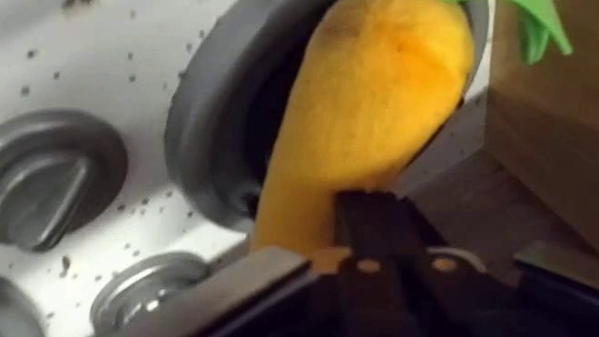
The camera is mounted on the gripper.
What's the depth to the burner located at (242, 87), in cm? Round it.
21 cm
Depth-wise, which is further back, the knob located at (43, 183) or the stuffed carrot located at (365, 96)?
the knob
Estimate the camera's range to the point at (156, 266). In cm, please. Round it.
27 cm
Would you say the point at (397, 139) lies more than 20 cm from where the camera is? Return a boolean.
false
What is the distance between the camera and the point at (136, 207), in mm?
238 mm
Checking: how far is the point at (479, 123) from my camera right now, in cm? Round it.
33 cm
